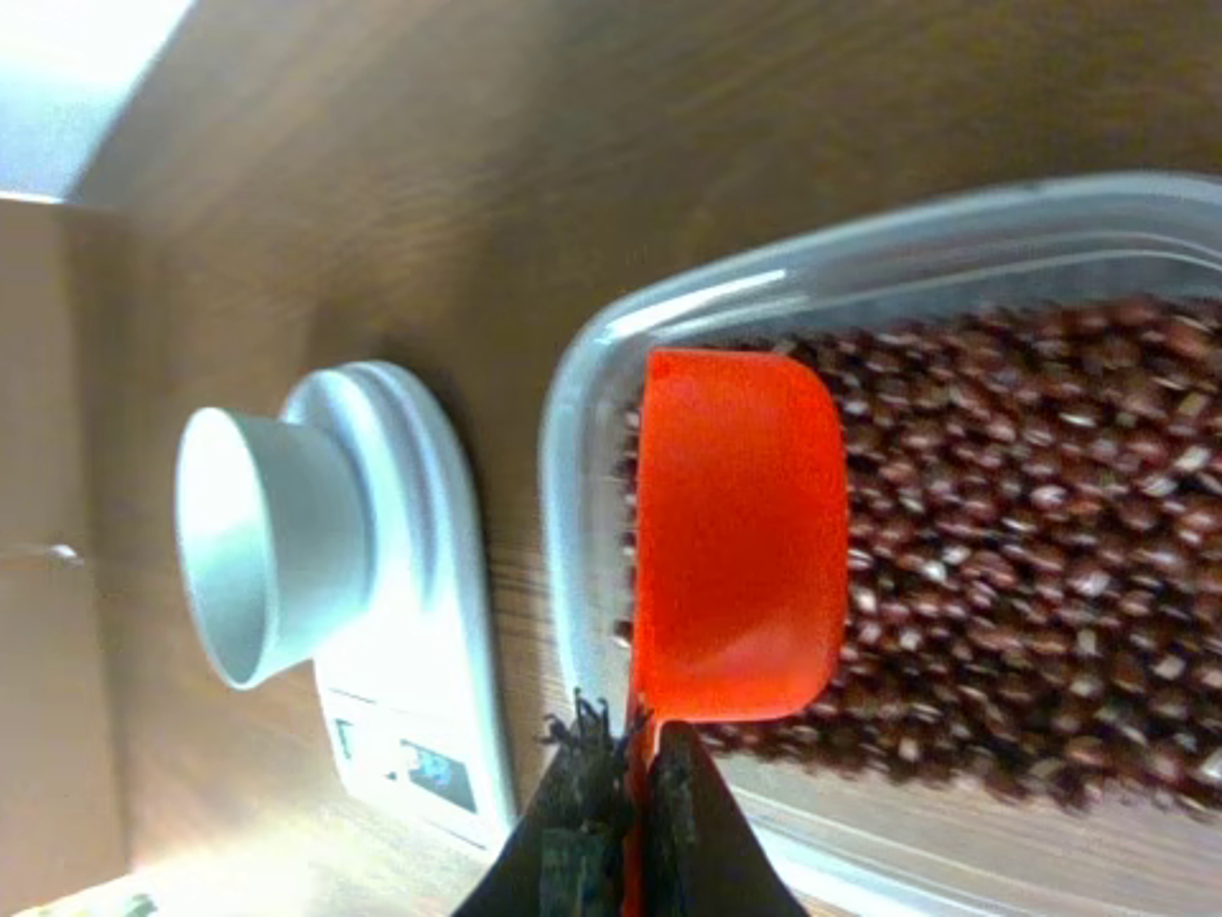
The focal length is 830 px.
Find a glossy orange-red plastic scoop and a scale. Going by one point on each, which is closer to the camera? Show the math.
Glossy orange-red plastic scoop: pixel (742, 462), depth ≈ 10.7 cm
Scale: pixel (408, 661), depth ≈ 36.3 cm
Depths: 10.7 < 36.3
Answer: glossy orange-red plastic scoop
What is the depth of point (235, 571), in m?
0.398
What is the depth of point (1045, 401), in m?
0.152
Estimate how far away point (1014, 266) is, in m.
0.129
